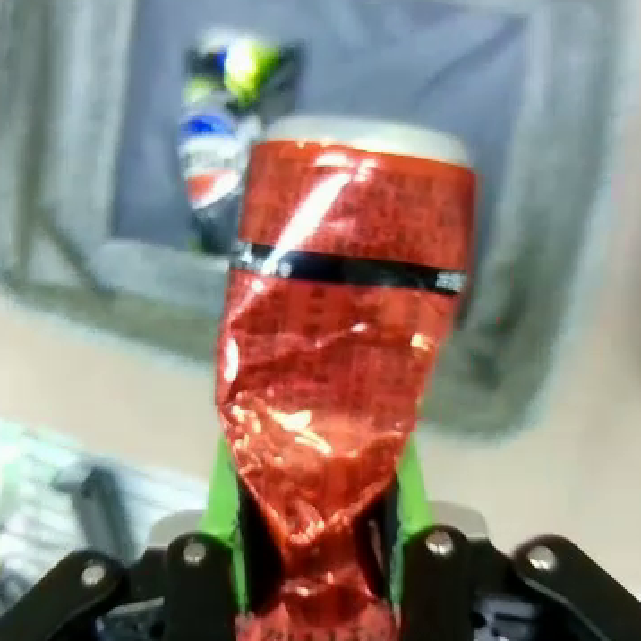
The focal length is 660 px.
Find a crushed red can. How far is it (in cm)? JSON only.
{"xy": [357, 226], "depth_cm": 12.5}
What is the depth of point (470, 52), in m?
0.292
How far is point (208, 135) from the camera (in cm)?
29.9
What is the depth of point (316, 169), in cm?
12.5
